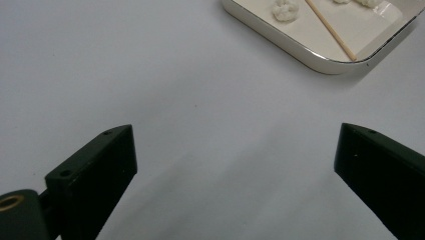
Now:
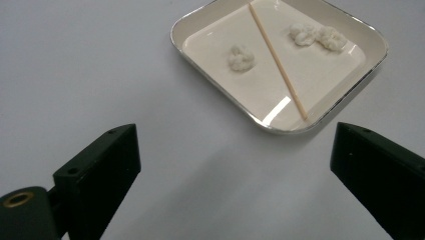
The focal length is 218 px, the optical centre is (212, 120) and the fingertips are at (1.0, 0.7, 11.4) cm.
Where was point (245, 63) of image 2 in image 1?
[290, 13]
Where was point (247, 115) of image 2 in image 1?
[299, 55]
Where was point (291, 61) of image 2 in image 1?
[332, 16]
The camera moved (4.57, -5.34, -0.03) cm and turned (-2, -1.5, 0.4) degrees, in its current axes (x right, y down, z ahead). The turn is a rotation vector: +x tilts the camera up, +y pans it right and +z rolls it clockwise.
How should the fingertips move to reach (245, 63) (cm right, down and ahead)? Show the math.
Match in image 1: (290, 13)
Lens distortion: small
Without the rotation = (290, 13) rotated by (2, 1.5, -0.4) degrees = (297, 2)
Disparity in y = 2 − 63 = -61 px
Pixels from centre = 2 − 120 = -118 px
Depth = (focal length × move down − pixels from centre × move ahead) ÷ disparity = (218 × (-5.34) − (-118) × (-0.03)) ÷ (-61) = (-1164.12 − 3.54) ÷ (-61) = -1167.66 ÷ (-61) = 19.1 cm
Right of the camera = (x − centre x) × depth ÷ focal length = (245 − 212) × 19.1 ÷ 218 = 2.9 cm
Down from the camera = (y − centre y) × depth ÷ focal length = (63 − 120) × 19.1 ÷ 218 = -5.0 cm
Offset = (right, down, depth) − fingertips = (2.9, -5.0, 19.1) − (1.0, 0.7, 11.4) = (1.9, -5.7, 7.7) cm
Is that point where the fingertips would close? no
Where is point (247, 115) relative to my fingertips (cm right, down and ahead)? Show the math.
Match in image 1: (299, 55)
Lens distortion: small
Without the rotation = (299, 55) rotated by (2, 1.5, -0.4) degrees = (306, 45)
Disparity in y = 45 − 115 = -70 px
Pixels from centre = 45 − 120 = -75 px
Depth = (focal length × move down − pixels from centre × move ahead) ÷ disparity = (218 × (-5.34) − (-75) × (-0.03)) ÷ (-70) = (-1164.12 − 2.25) ÷ (-70) = -1166.37 ÷ (-70) = 16.7 cm
Right of the camera = (x − centre x) × depth ÷ focal length = (247 − 212) × 16.7 ÷ 218 = 2.7 cm
Down from the camera = (y − centre y) × depth ÷ focal length = (115 − 120) × 16.7 ÷ 218 = -0.4 cm
Offset = (right, down, depth) − fingertips = (2.7, -0.4, 16.7) − (1.0, 0.7, 11.4) = (1.7, -1.1, 5.3) cm
Is that point where the fingertips would close? no
